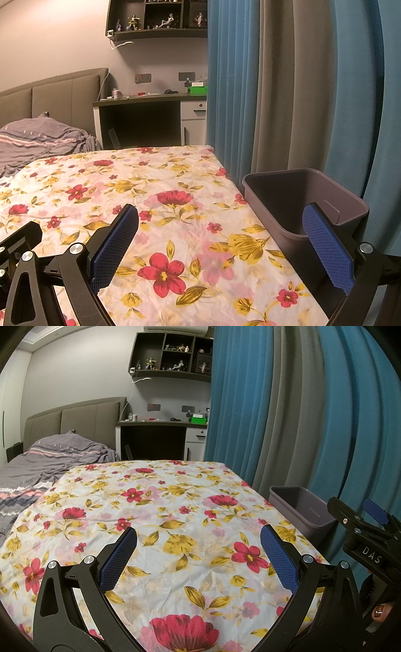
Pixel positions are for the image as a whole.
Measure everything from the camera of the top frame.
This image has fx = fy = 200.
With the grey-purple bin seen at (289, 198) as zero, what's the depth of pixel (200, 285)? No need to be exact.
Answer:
-27 centimeters
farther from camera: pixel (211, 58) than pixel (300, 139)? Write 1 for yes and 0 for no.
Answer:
1
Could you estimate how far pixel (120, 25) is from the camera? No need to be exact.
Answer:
150 centimeters
